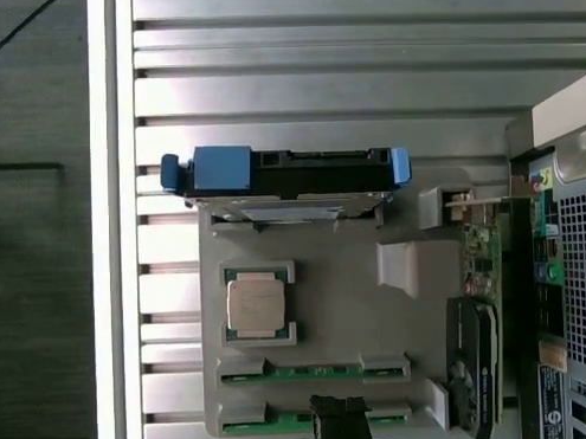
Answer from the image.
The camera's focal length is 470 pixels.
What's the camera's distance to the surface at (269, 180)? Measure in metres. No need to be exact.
It's about 0.23 m away.
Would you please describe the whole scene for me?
A grey tray holding computer parts sits on a ribbed, silvery metal surface. It contains a processor, green memory-like sticks, a black and blue component at the top and a green circuit board on the right. Part of a computer's port panel is visible at the right edge, and a dark surface lies to the left.
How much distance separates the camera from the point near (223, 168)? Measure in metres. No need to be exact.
About 0.22 m from the camera.
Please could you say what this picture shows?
The picture shows a top-down view of a grey tray of computer components resting on a ribbed metal surface, with more computer hardware at the right edge.
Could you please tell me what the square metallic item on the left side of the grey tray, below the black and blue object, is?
A computer processor (CPU).
